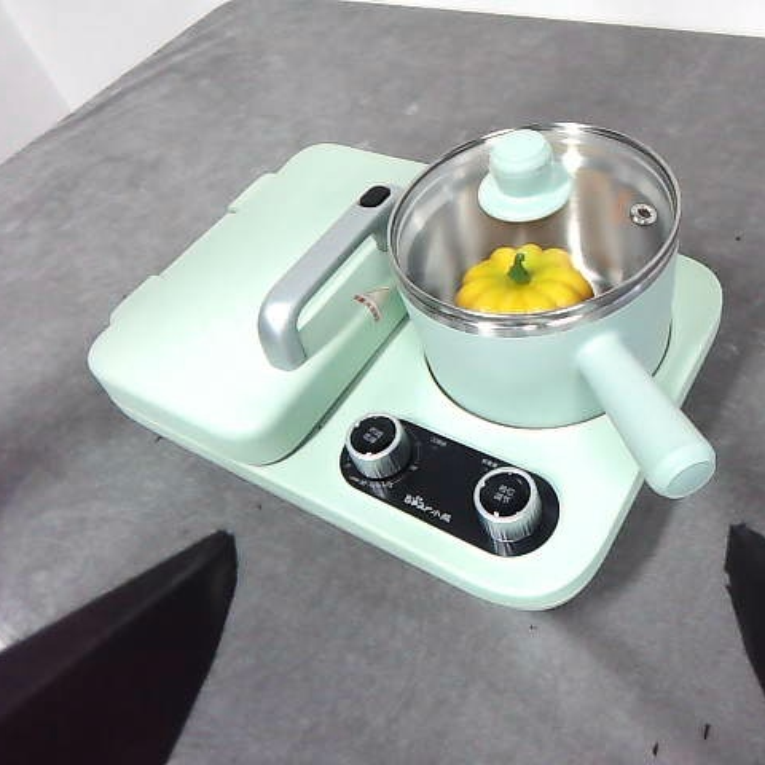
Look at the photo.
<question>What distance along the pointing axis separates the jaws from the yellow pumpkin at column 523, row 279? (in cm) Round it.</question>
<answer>28 cm.</answer>
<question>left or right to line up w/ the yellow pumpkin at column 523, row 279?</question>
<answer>Right.</answer>
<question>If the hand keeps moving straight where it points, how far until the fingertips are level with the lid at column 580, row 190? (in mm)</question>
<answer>285 mm.</answer>
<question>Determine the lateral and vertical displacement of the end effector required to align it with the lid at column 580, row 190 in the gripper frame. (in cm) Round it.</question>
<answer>Right: 5 cm, up: 3 cm.</answer>
